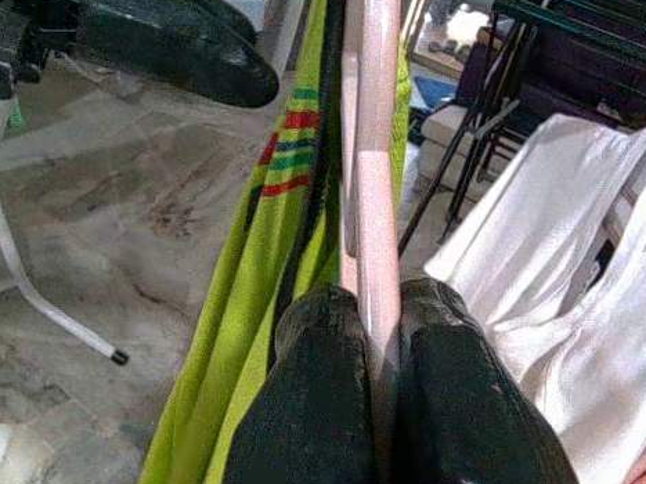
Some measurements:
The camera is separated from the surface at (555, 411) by 55.8 cm.
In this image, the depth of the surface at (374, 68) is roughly 8.0 cm.
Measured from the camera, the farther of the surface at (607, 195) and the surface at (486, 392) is the surface at (607, 195).
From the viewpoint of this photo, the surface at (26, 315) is 112.0 cm away.
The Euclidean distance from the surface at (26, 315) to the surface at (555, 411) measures 100.2 cm.
